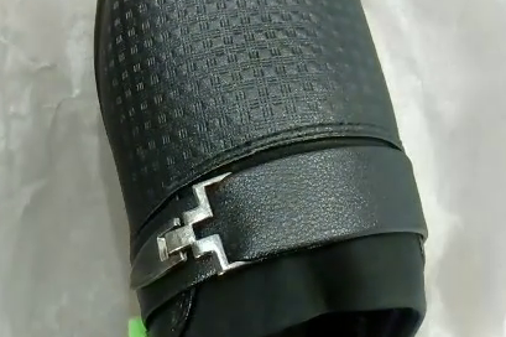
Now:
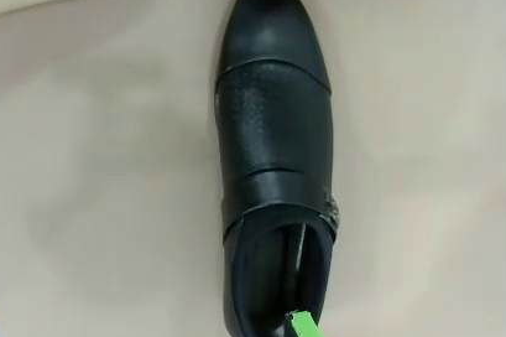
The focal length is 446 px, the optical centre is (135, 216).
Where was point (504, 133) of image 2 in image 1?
out of view
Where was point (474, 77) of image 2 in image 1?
out of view
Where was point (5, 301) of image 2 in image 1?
out of view
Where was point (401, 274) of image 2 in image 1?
out of view
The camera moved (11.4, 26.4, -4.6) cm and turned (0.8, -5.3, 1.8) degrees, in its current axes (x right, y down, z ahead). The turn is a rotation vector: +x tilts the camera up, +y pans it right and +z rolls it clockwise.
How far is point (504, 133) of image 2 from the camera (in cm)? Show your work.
Same point in image 1: out of view, so can't triangulate
Depth by eye ~ 30.6 cm
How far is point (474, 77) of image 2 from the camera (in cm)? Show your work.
Same point in image 1: out of view, so can't triangulate
Depth by eye ~ 29.5 cm
